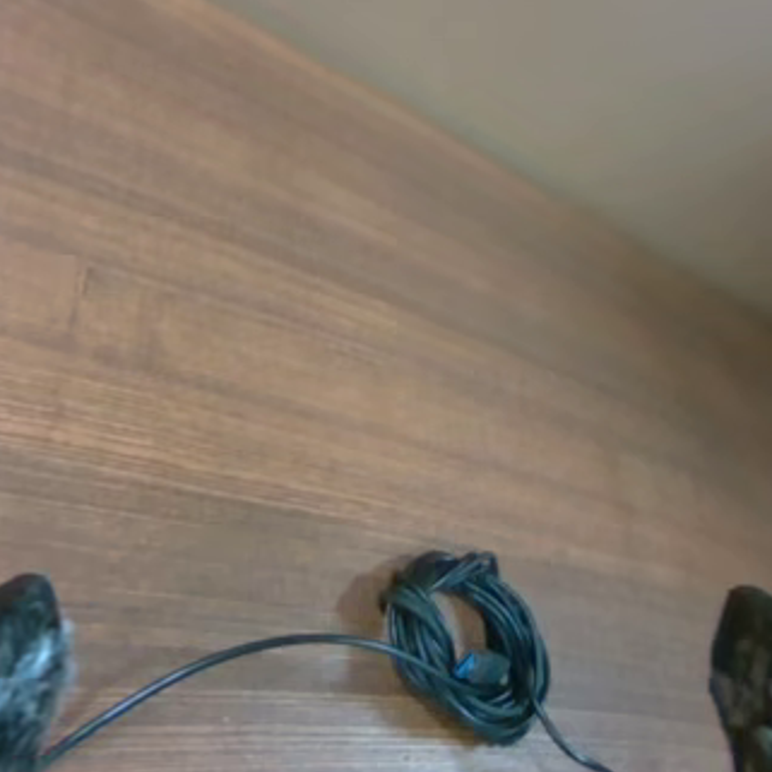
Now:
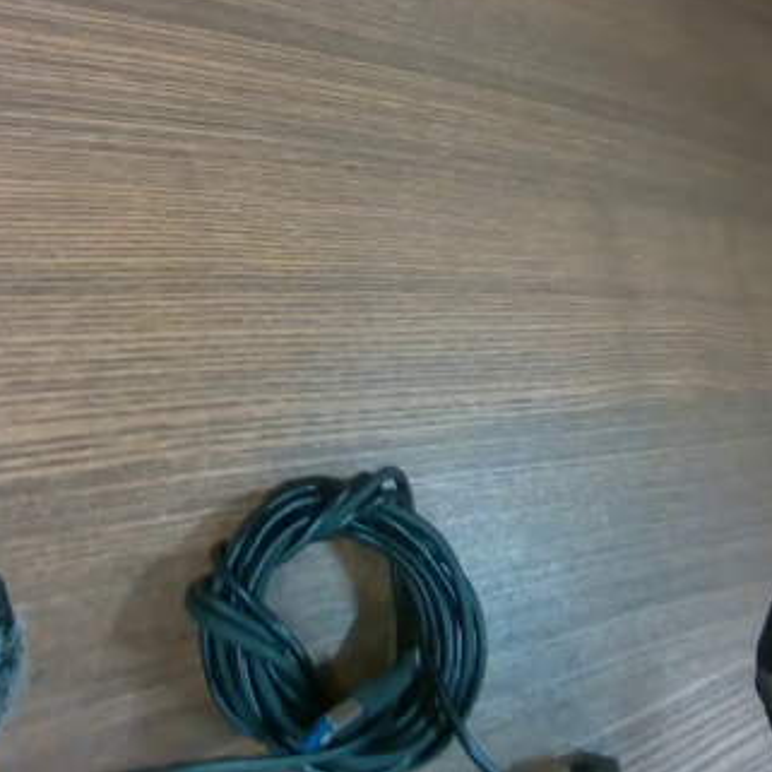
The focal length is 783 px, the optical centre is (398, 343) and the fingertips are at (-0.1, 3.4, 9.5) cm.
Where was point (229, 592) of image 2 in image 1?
[411, 588]
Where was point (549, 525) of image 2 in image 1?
[579, 637]
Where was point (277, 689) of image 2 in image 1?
[434, 648]
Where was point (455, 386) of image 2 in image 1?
[521, 532]
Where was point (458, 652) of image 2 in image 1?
[534, 663]
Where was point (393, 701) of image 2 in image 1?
[499, 678]
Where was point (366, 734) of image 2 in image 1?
[484, 690]
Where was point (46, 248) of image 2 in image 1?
[312, 397]
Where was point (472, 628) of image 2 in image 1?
[541, 657]
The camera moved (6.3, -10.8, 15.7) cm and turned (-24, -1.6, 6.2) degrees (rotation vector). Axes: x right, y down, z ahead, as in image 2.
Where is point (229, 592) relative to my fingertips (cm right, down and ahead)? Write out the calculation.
Same point in image 1: (411, 588)
Lens distortion: small
With the camera's turn undone = (411, 588) rotated by (24, 1.6, -6.2) degrees = (440, 249)
Shift in y = 249 - 592 = -343 px
Pixels from centre = 249 - 343 = -94 px
Depth = (focal length * move down - pixels from centre * move ahead) / shift = (783 * (-10.8) - (-94) * 15.7) / (-343) = (-8456.4 - (-1475.8)) / (-343) = -6980.6 / (-343) = 20.4 cm
Right of the camera = (x - centre x) * depth / focal length = (229 - 398) * 20.4 / 783 = -4.4 cm
Down from the camera = (y - centre y) * depth / focal length = (592 - 343) * 20.4 / 783 = 6.5 cm
Offset = (right, down, depth) - fingertips = (-4.4, 6.5, 20.4) - (-0.1, 3.4, 9.5) = (-4.3, 3.1, 10.9) cm
Between the fingers? no
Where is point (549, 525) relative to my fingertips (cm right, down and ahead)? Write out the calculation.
Same point in image 1: (579, 637)
Lens distortion: small
With the camera's turn undone = (579, 637) rotated by (24, 1.6, -6.2) degrees = (603, 277)
Shift in y = 277 - 525 = -248 px
Pixels from centre = 277 - 343 = -66 px
Depth = (focal length * move down - pixels from centre * move ahead) / shift = (783 * (-10.8) - (-66) * 15.7) / (-248) = (-8456.4 - (-1036.2)) / (-248) = -7420.2 / (-248) = 29.9 cm
Right of the camera = (x - centre x) * depth / focal length = (549 - 398) * 29.9 / 783 = 5.8 cm
Down from the camera = (y - centre y) * depth / focal length = (525 - 343) * 29.9 / 783 = 6.9 cm
Offset = (right, down, depth) - fingertips = (5.8, 6.9, 29.9) - (-0.1, 3.4, 9.5) = (5.9, 3.5, 20.4) cm
Between the fingers? no
